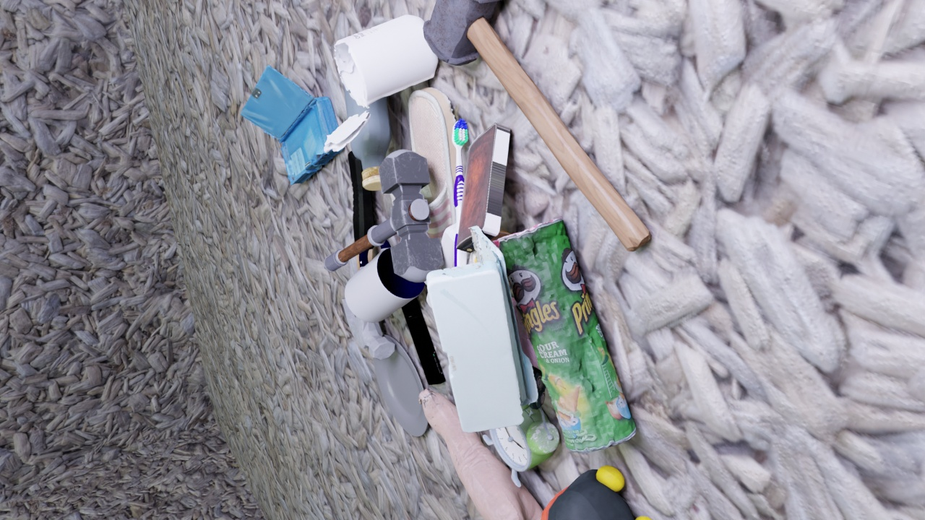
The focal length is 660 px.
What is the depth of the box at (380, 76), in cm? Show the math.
Edge pixels: (323, 150), (438, 59)
True span across the view: about 16.6 cm
Span in pixels = sqrt((438 - 323)^2 + (150 - 59)^2) = 147 px
Distance from the camera = focal length * true span / span in pixels = 660 * 16.6 / 147 = 74.5 cm
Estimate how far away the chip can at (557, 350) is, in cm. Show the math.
Edge pixels: (527, 230), (606, 448)
True span across the view: about 22.6 cm
Span in pixels = sqrt((606 - 527)^2 + (448 - 230)^2) = 232 px
Distance from the camera = focal length * true span / span in pixels = 660 * 22.6 / 232 = 64.3 cm
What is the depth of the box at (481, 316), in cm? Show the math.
Edge pixels: (470, 227), (521, 423)
True span across the view: about 20.0 cm
Span in pixels = sqrt((521 - 470)^2 + (423 - 227)^2) = 203 px
Distance from the camera = focal length * true span / span in pixels = 660 * 20.0 / 203 = 65.0 cm
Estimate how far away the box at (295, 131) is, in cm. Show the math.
Edge pixels: (261, 74), (326, 164)
True span across the view: about 18.7 cm
Span in pixels = sqrt((326 - 261)^2 + (164 - 74)^2) = 111 px
Distance from the camera = focal length * true span / span in pixels = 660 * 18.7 / 111 = 111.2 cm
